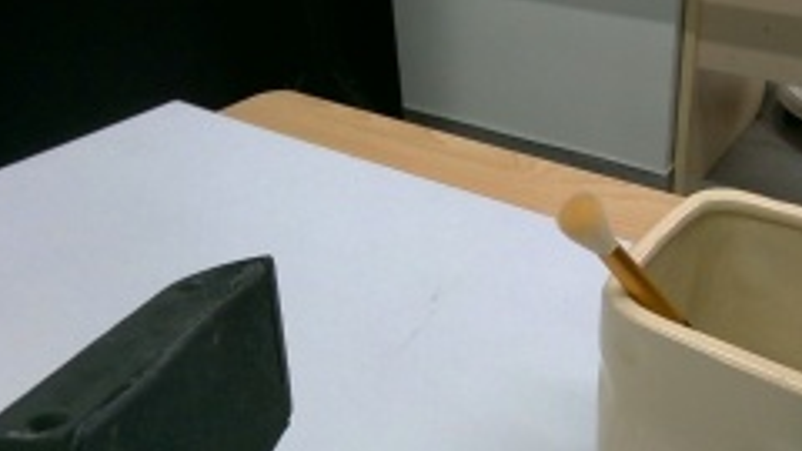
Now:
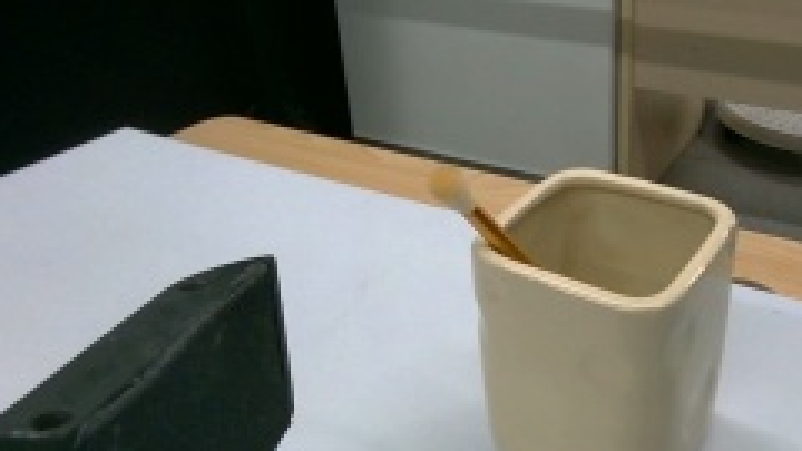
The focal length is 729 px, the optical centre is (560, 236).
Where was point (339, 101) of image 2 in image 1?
[390, 74]
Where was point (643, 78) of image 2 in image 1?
[707, 58]
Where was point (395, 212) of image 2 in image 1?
[468, 209]
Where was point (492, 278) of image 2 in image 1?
[631, 337]
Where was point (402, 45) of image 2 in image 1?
[456, 15]
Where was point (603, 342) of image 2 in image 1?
[780, 433]
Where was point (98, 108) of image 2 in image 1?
[149, 73]
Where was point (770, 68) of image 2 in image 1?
out of view
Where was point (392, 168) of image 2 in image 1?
[459, 156]
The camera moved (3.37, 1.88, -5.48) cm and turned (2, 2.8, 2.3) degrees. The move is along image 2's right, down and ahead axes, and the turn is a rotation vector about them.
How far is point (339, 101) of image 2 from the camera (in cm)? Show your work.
In image 1: (390, 74)
Lens distortion: small
Without the rotation = (390, 74) rotated by (-2, -2.8, -2.3) degrees = (347, 106)
Disparity in x = 347 - 339 = 8 px, too small to triangulate
Estimated depth ~ 182.5 cm
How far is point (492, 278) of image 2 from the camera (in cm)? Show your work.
In image 1: (631, 337)
Lens distortion: small
Without the rotation = (631, 337) rotated by (-2, -2.8, -2.3) degrees = (600, 360)
Disparity in x = 600 - 492 = 108 px
Pixels from centre = 600 - 560 = 40 px
Depth = (focal length * move right - pixels from centre * move ahead) / disparity = (729 * 3.37 - 40 * (-5.48)) / 108 = (2456.73 - (-219.2)) / 108 = 2675.93 / 108 = 24.8 cm
